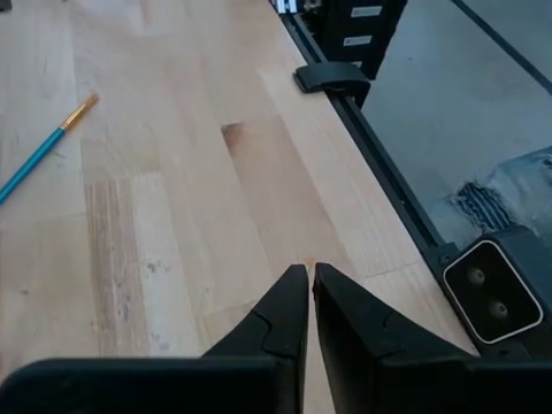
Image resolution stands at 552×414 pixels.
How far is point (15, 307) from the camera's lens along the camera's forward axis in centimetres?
18.4

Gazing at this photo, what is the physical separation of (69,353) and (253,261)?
0.101 metres

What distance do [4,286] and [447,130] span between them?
1641 mm

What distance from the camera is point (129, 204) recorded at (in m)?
0.225

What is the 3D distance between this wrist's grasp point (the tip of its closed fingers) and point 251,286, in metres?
0.099

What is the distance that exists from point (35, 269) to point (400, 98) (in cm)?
166.4

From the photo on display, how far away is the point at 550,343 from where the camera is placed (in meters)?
0.167

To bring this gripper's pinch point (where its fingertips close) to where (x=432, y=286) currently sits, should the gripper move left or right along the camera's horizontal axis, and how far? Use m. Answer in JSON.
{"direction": "right", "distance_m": 0.081}

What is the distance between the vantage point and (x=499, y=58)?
1.909m

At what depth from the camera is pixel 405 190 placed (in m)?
0.254

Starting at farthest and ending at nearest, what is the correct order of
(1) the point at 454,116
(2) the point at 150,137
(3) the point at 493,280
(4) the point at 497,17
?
(4) the point at 497,17
(1) the point at 454,116
(2) the point at 150,137
(3) the point at 493,280

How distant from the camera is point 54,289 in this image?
191 mm

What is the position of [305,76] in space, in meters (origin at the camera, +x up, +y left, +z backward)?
(0.105, -0.024, -0.302)

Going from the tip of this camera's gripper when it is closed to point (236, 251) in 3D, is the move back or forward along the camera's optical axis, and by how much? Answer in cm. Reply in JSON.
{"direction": "forward", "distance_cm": 10.5}

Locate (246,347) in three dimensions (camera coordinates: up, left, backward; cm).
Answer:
(-2.3, 0.5, -6.0)

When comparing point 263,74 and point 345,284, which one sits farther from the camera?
point 263,74

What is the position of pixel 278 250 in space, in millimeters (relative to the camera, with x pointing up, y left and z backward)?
(-25, -2, -218)

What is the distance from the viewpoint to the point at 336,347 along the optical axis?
0.083 m

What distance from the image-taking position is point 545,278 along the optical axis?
0.538 feet

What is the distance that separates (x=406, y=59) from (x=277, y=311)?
199.0 cm

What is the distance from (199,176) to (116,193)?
52mm

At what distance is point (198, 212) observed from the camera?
8.92 inches

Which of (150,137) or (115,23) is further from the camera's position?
(115,23)

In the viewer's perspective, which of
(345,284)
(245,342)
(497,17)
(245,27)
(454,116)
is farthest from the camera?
(497,17)

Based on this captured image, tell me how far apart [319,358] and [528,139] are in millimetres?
1767

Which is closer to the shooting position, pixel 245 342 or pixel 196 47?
pixel 245 342

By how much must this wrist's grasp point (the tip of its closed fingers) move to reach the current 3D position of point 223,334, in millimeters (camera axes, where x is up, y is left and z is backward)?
(-44, 36, -78)
